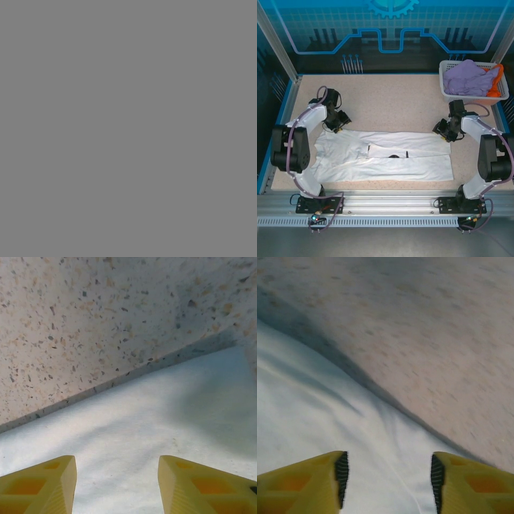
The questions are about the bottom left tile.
the white t-shirt at (156, 428) camera depth - 11.8 cm
larger camera distance the spot at pixel (84, 345) or the spot at pixel (186, 287) - the spot at pixel (84, 345)
sensor-to-spot at pixel (245, 455) distance - 10.7 cm
the spot at pixel (254, 341) distance from viewpoint - 8.9 cm
dist the spot at pixel (154, 365) to the white t-shirt at (156, 428) - 3.6 cm
lens-to-spot at pixel (150, 363) distance - 10.6 cm
the spot at pixel (245, 455) / the spot at pixel (84, 345) distance - 10.1 cm
camera-to-spot at pixel (253, 441) distance - 10.4 cm
